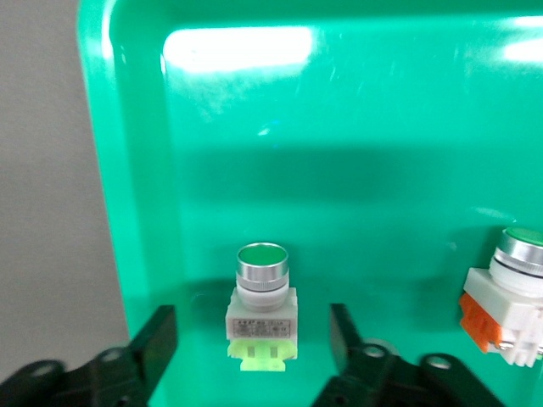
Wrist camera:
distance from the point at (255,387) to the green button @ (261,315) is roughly 3.1 inches
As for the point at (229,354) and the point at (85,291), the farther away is the point at (85,291).
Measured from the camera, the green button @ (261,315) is 6.5 inches away.
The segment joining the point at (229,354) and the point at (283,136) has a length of 4.6 inches.
